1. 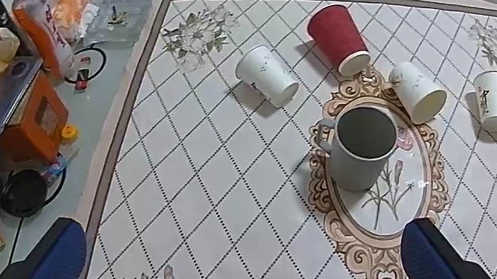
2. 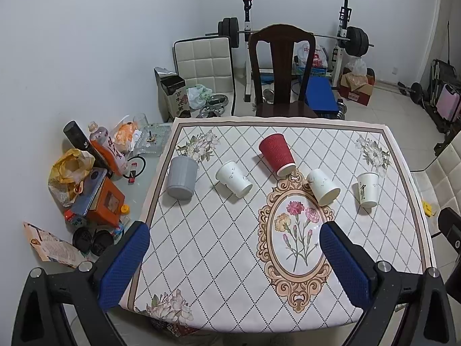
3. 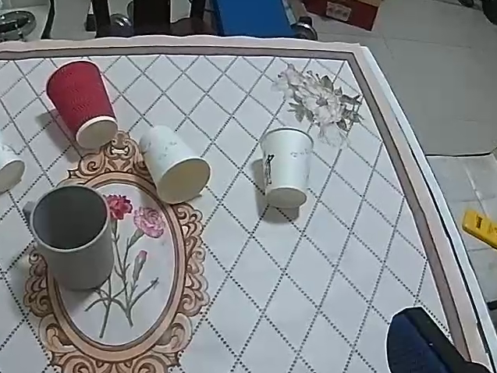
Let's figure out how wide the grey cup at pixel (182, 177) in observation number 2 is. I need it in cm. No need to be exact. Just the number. 8
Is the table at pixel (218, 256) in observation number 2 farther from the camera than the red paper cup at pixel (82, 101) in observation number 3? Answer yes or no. No.
